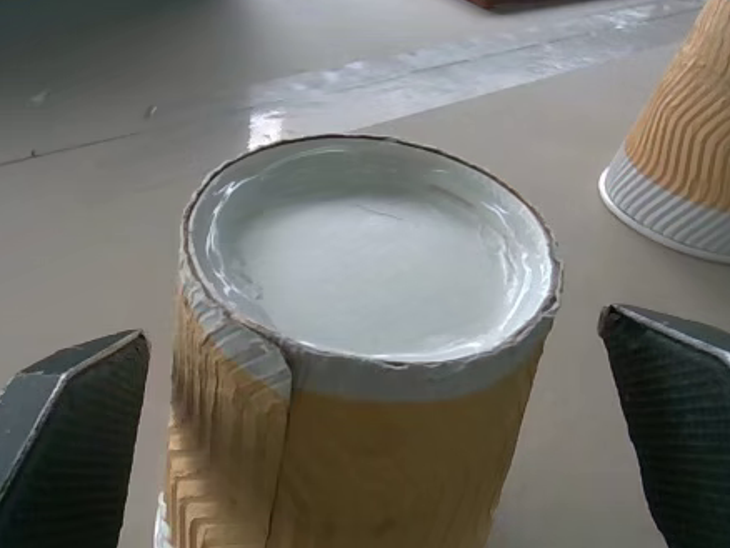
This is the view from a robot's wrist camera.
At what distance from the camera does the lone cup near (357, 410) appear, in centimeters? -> 8 cm
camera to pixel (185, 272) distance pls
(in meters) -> 0.09 m
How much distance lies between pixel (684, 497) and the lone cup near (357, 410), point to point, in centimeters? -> 4 cm
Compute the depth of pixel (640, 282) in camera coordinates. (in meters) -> 0.22 m
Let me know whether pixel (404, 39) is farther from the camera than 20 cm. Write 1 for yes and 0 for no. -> 1
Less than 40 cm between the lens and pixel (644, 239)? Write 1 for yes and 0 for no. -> 1
